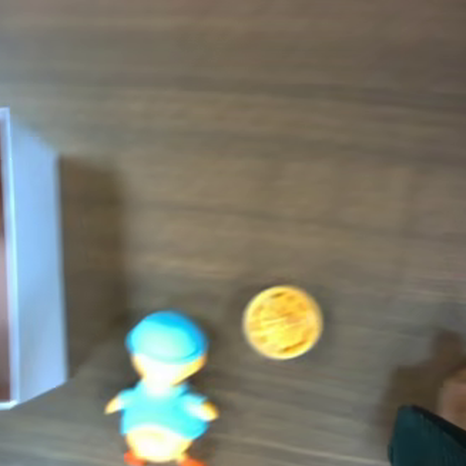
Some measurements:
Prompt: Which way, left or right in the camera's view, would the toy move if kicked on the side turned away from the yellow disc?
(A) left
(B) right
Response: B

Prompt: Printed on a clear overhead transparency and flipped over, which side of the toy would the yellow disc show up on, right or left?
(A) left
(B) right
Response: A

Prompt: Measuring distance in pixels from the image's bottom edge, which of the toy or the yellow disc is closer?
(A) the yellow disc
(B) the toy
Response: B

